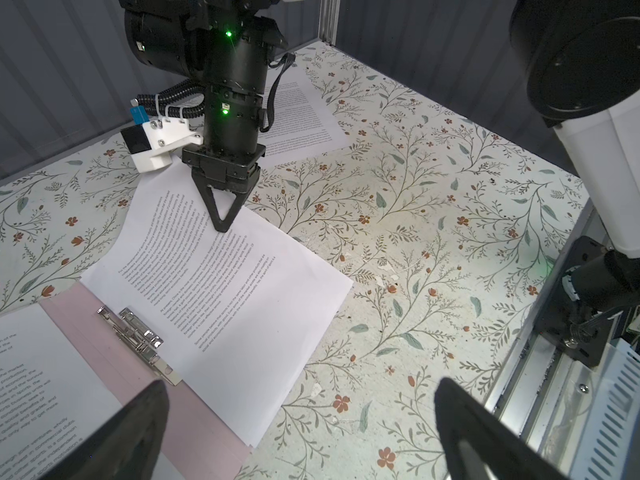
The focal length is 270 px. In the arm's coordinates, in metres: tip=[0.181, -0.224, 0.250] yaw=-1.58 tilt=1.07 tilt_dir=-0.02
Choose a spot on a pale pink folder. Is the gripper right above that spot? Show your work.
Pale pink folder: pixel (205, 451)
Going straight down, the gripper lands at: (294, 425)
Error right in the picture ≈ -0.091 m
Error up in the picture ≈ -0.019 m
Picture right, in the arm's axes = (cos(yaw), sin(yaw)) = (cos(-1.58), sin(-1.58)) = (-0.009, -1.000)
Picture up, in the arm's axes = (-sin(yaw), cos(yaw)) = (1.000, -0.009)
Move = error right × picture right + error up × picture up = -0.091 × (-0.009, -1.000) + (-0.019) × (1.000, -0.009) = (-0.018, 0.091) m
Goal = tip + move = (0.181, -0.224) + (-0.018, 0.091) = (0.163, -0.133) m
Distance to move = √((-0.018)² + 0.091²) = 0.093 m
Lined up (within 0.02 m)? 0.093 ≥ 0.02, so no
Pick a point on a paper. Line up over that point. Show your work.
Paper: pixel (237, 295)
Going straight down, the gripper lands at: (294, 425)
Error right in the picture ≈ -0.075 m
Error up in the picture ≈ 0.137 m
Picture right, in the arm's axes = (cos(yaw), sin(yaw)) = (cos(-1.58), sin(-1.58)) = (-0.009, -1.000)
Picture up, in the arm's axes = (-sin(yaw), cos(yaw)) = (1.000, -0.009)
Move = error right × picture right + error up × picture up = -0.075 × (-0.009, -1.000) + 0.137 × (1.000, -0.009) = (0.138, 0.074) m
Goal = tip + move = (0.181, -0.224) + (0.138, 0.074) = (0.319, -0.150) m
Distance to move = √(0.138² + 0.074²) = 0.157 m
Lined up already (within 0.02 m)? 0.157 ≥ 0.02, so no
